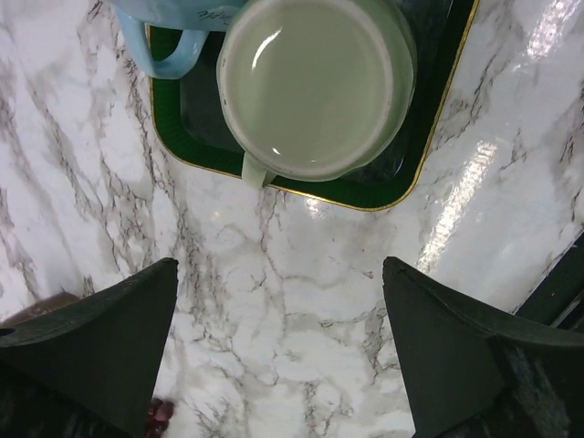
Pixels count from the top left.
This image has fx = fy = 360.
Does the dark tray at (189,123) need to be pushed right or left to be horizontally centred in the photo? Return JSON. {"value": "right"}
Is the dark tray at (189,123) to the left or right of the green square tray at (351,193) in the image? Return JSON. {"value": "left"}
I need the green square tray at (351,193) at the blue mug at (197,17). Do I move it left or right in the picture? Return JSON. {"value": "left"}
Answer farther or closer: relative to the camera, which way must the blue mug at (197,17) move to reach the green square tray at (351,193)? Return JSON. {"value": "farther"}
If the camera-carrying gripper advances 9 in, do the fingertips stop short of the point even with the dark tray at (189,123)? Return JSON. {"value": false}
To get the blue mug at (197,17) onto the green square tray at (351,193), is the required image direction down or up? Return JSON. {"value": "down"}
